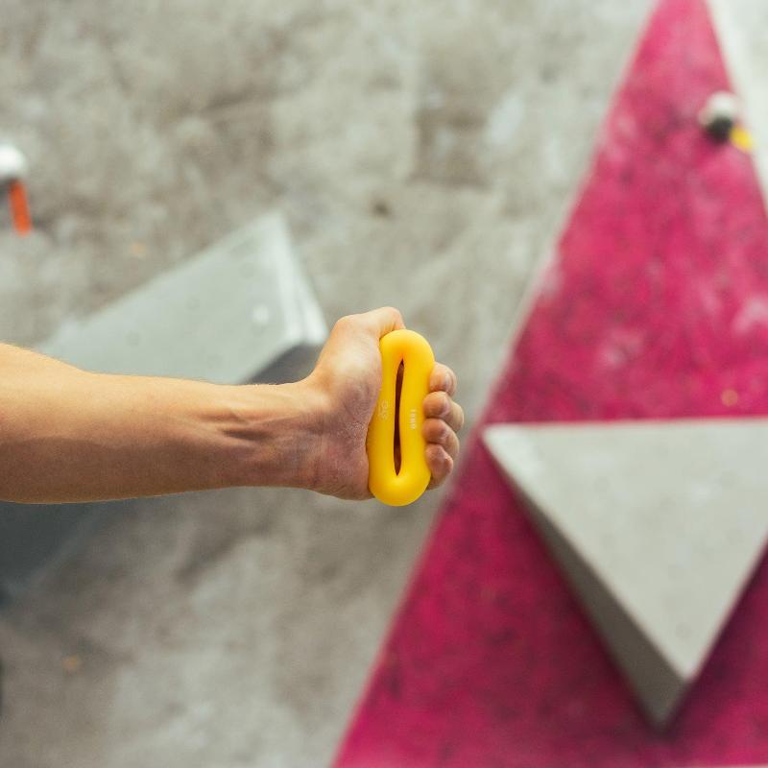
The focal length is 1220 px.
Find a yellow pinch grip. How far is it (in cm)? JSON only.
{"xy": [408, 420], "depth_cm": 71.9}
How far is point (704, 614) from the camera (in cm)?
103.6
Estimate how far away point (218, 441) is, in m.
0.680
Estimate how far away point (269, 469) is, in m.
0.698
